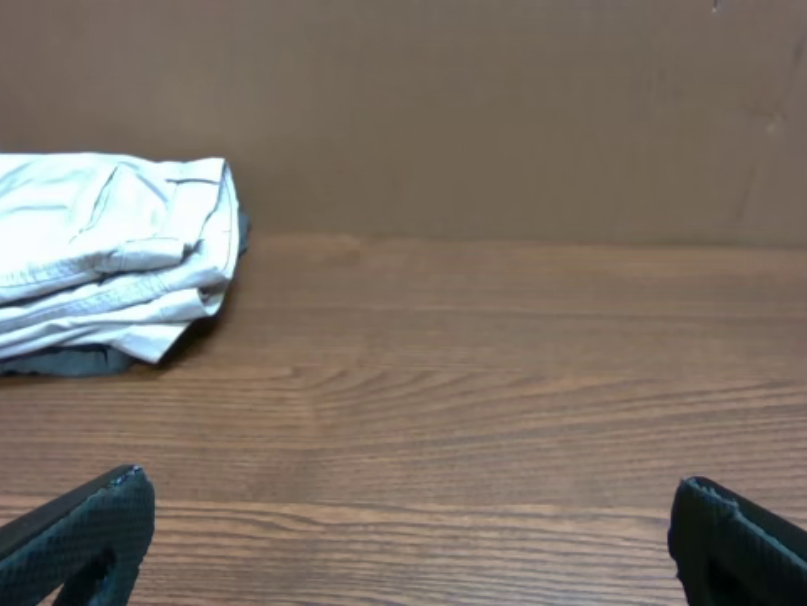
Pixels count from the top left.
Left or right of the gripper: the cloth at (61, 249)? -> I'd say left.
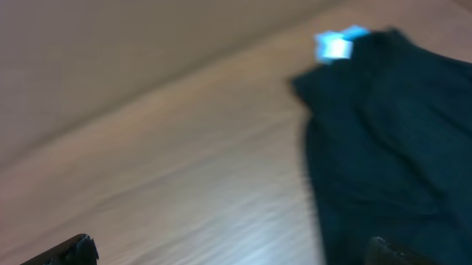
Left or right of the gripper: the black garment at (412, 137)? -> I'd say right.
